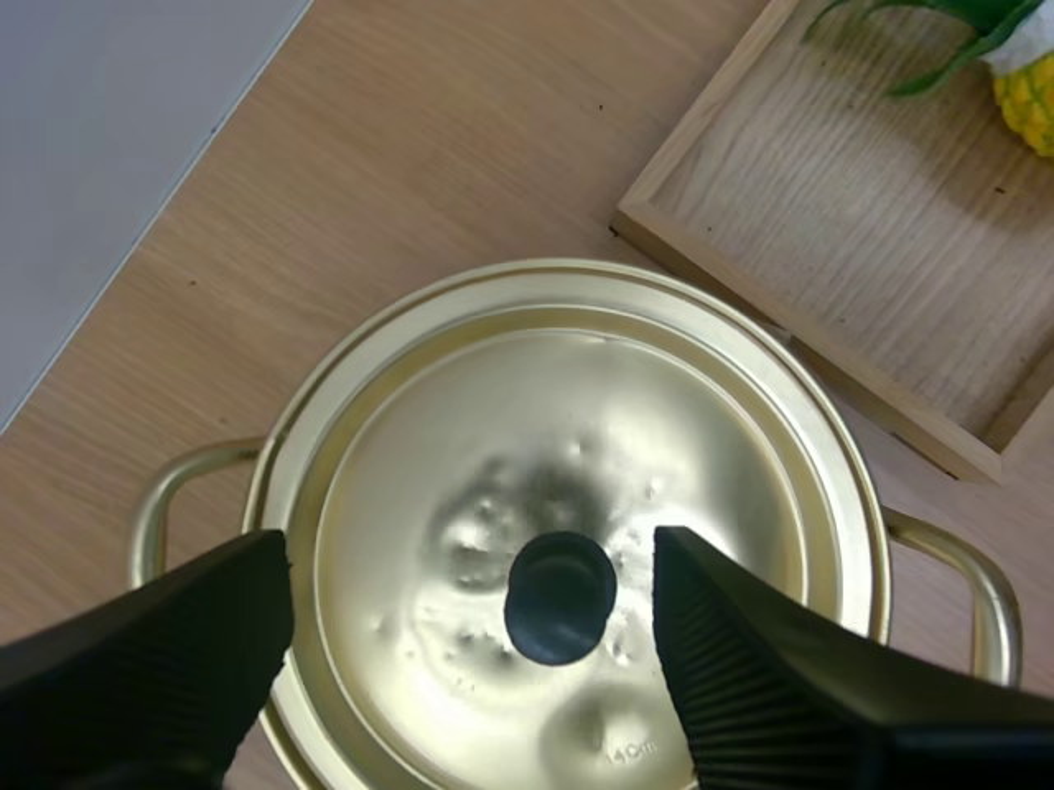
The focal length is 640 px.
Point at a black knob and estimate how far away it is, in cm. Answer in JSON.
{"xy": [560, 596], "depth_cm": 13.9}
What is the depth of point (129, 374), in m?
0.250
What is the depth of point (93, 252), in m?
0.248
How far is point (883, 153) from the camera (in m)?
0.230
